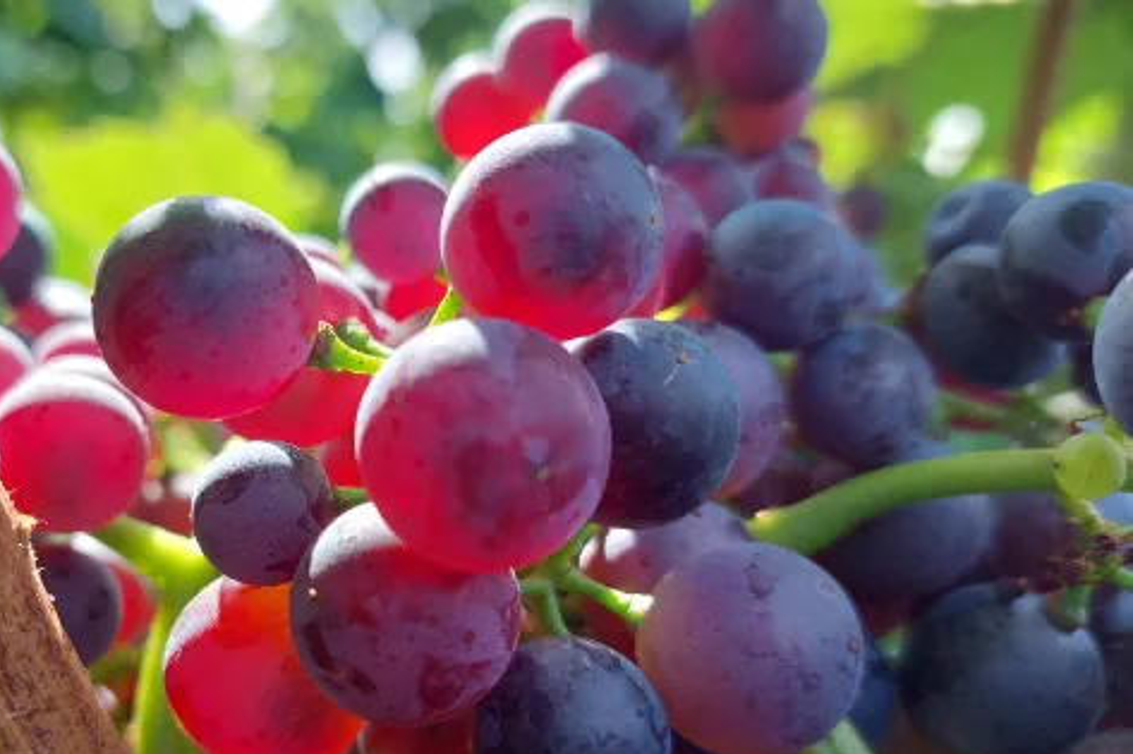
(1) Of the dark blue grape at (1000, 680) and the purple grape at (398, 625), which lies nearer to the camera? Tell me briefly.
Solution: Going with the purple grape.
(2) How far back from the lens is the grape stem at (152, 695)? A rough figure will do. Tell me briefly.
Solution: Somewhere near 18 cm.
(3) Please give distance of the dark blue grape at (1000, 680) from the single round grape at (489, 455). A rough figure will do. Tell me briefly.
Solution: It's about 5 cm.
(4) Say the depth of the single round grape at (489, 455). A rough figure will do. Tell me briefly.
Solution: About 14 cm.
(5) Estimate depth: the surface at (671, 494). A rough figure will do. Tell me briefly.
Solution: About 15 cm.
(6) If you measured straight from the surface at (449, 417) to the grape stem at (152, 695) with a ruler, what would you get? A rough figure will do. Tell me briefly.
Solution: Close to 5 cm.
